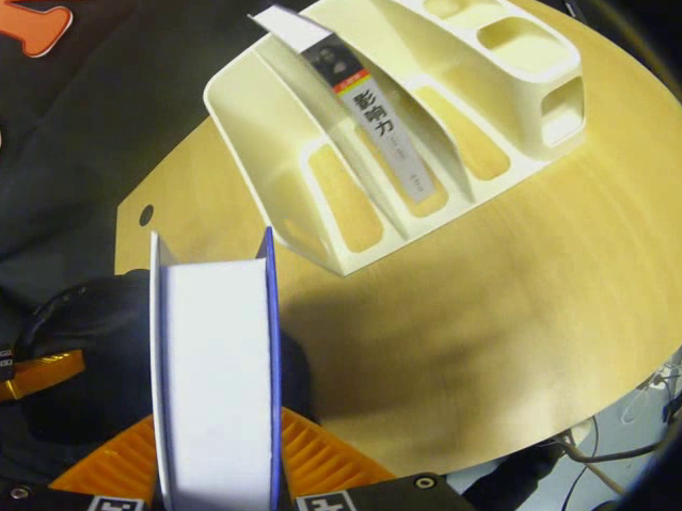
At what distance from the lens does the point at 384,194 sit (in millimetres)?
397

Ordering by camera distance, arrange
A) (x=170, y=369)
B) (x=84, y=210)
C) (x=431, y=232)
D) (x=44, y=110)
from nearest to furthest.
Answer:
(x=170, y=369) → (x=431, y=232) → (x=44, y=110) → (x=84, y=210)

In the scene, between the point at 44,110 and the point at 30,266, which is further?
the point at 30,266

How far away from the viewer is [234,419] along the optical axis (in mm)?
91

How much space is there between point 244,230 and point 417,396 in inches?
14.05

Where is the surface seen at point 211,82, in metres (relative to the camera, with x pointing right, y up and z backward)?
(-0.127, 0.229, -0.330)

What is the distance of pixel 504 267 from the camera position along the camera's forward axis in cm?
31.0

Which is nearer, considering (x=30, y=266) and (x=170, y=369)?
(x=170, y=369)

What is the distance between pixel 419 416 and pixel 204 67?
2.290 feet

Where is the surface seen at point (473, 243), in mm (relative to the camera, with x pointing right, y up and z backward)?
(138, 14, -332)

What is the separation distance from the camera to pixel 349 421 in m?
0.326

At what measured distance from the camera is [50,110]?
1.374 feet

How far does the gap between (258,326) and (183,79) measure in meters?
0.645

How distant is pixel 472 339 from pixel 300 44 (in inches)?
11.96

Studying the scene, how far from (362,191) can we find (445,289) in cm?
16.7

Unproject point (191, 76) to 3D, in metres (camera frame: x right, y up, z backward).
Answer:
(-0.247, 0.400, -0.534)

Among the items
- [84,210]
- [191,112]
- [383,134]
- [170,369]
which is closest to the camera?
[170,369]

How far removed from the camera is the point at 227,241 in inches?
20.26

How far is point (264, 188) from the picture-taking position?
31.3 cm

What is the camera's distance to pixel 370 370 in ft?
1.111

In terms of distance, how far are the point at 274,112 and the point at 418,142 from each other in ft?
0.604

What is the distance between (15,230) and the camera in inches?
24.88

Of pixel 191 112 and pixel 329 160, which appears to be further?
pixel 191 112
